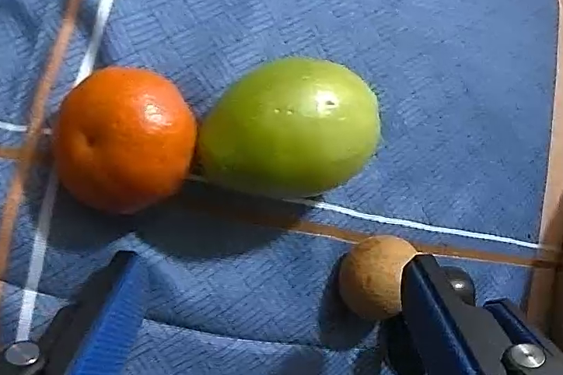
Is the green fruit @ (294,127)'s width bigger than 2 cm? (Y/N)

Y

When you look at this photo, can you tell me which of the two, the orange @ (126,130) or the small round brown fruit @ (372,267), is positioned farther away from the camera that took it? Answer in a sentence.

In this photo, of the orange @ (126,130) and the small round brown fruit @ (372,267), the more distant one is the small round brown fruit.

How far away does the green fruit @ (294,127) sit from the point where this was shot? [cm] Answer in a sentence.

The distance from the camera to the green fruit @ (294,127) is 11.3 cm.

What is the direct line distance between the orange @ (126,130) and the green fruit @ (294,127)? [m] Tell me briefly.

The orange @ (126,130) and the green fruit @ (294,127) are 0.039 m apart.

